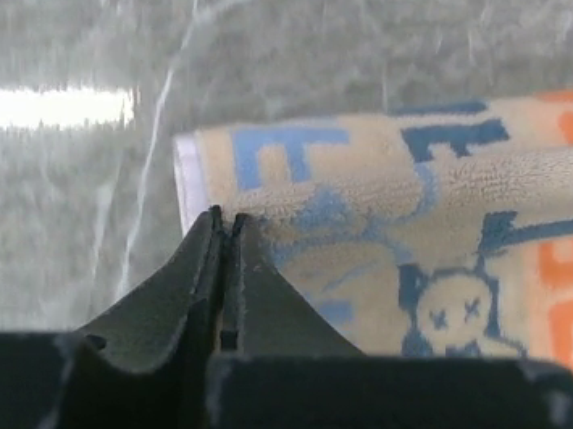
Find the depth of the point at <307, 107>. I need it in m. ~0.246 metres
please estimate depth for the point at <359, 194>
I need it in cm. ~15.7 centimetres
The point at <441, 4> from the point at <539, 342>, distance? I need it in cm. ~14.2 centimetres
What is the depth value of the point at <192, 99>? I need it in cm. ~23.7 centimetres
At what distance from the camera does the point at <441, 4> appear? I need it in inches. ~10.0 inches
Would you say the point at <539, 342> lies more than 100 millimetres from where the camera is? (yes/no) yes
